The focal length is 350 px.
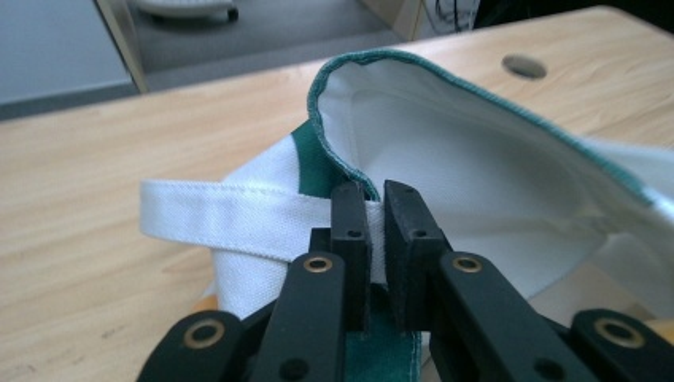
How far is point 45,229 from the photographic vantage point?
0.21 metres

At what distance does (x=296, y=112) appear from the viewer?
304 mm

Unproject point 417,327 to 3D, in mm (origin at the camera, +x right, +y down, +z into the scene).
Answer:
(20, 33, 82)

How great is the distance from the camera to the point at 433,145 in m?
0.15

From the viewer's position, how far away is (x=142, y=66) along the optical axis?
4.417 ft

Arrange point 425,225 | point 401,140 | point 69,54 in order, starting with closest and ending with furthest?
point 425,225, point 401,140, point 69,54

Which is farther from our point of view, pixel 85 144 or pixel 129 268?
pixel 85 144

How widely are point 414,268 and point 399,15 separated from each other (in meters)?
1.75

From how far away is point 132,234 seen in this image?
0.22 meters

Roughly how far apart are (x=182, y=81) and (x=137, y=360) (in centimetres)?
131.8

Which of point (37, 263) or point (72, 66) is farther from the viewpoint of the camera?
point (72, 66)

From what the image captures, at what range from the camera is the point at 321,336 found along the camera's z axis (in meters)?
0.05

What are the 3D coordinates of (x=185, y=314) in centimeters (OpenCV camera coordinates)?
(-8.3, 6.8, 18.8)

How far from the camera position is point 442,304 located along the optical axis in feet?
0.24

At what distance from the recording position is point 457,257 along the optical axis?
7.3 cm

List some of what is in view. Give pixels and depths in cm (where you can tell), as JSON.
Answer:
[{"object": "white strap", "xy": [231, 215], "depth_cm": 12.0}, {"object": "white cloth bag", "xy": [477, 167]}, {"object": "wooden table", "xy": [96, 198], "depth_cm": 23.3}]

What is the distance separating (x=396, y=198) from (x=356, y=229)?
23 millimetres

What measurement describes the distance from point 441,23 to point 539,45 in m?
1.41
